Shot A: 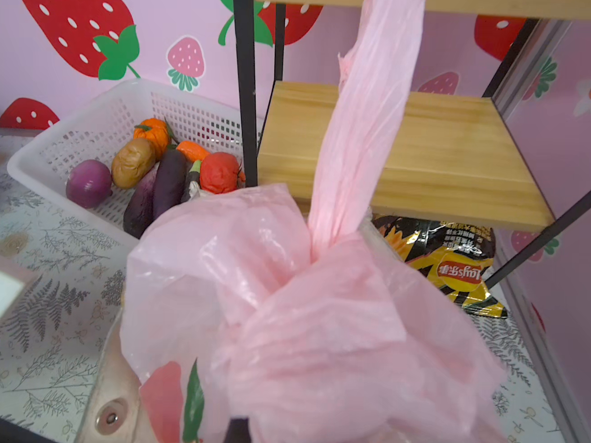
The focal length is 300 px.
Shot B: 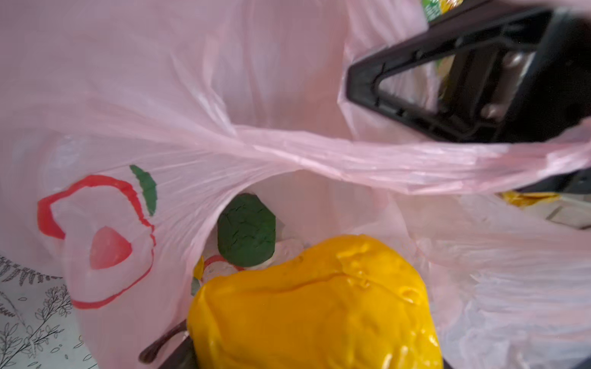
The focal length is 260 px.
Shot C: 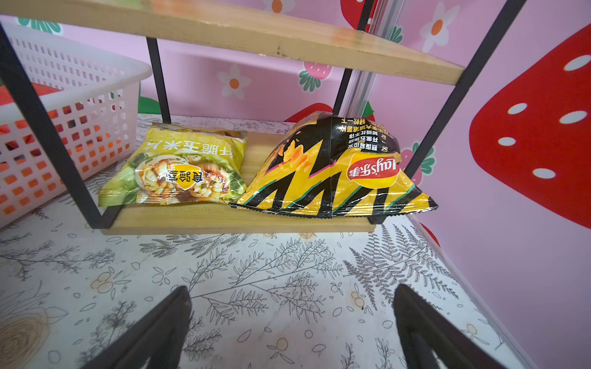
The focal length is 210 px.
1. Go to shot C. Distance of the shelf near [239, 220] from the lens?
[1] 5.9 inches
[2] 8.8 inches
2
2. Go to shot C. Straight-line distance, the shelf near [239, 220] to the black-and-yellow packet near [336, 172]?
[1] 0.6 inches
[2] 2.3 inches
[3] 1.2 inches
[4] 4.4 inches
4
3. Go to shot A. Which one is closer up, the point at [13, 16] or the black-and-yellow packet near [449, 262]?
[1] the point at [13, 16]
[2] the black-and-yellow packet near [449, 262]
2
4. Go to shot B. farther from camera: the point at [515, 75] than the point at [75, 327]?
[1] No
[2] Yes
1
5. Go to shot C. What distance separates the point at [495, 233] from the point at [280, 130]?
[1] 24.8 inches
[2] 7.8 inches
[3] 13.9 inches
3
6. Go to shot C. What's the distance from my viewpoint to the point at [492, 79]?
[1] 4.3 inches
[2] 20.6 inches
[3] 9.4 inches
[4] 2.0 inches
3
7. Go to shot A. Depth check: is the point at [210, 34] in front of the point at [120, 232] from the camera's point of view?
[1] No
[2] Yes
1
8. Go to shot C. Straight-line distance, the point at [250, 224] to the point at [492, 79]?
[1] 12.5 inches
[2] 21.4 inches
1
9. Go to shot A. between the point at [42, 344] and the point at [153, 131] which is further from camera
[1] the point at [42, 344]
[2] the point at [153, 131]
2
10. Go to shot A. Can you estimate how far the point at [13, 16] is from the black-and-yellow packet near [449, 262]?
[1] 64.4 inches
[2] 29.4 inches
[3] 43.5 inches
2
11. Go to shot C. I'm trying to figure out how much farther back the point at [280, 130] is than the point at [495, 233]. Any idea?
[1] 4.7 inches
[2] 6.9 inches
2
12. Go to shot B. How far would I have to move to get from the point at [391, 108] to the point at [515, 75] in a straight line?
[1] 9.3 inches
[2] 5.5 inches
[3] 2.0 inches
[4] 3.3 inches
3
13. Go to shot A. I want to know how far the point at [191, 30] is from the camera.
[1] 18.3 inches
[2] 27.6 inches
1
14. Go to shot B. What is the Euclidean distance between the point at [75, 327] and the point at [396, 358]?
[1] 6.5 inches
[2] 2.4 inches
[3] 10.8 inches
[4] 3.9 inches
3
